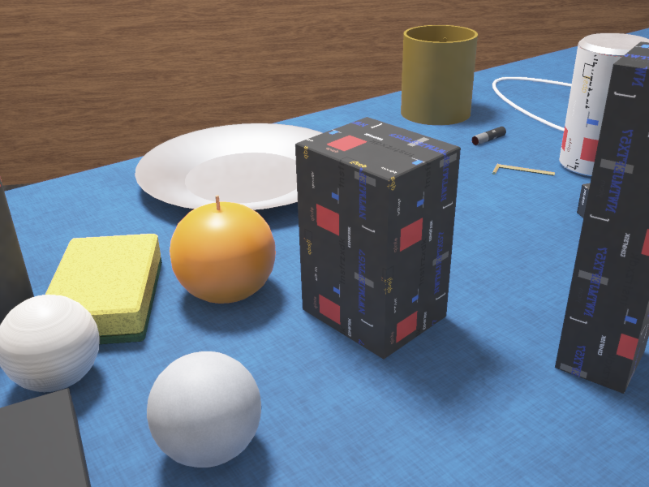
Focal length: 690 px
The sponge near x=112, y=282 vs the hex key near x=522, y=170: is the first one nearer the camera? Yes
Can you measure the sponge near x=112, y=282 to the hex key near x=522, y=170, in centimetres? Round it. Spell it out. Forty centimetres
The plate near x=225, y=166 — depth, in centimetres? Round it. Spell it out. Sixty-eight centimetres
